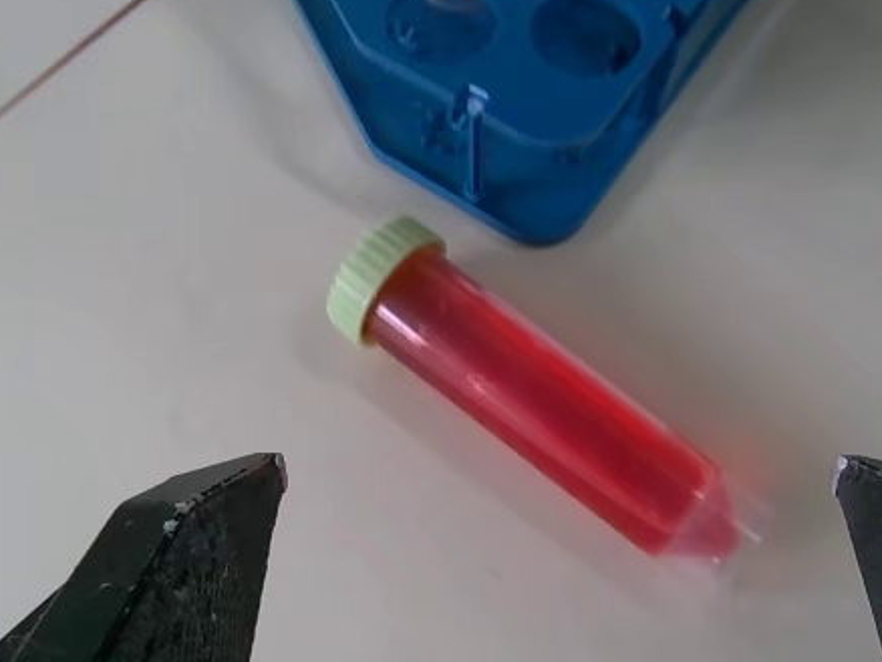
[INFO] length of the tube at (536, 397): 113 mm
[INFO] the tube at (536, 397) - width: 25 mm
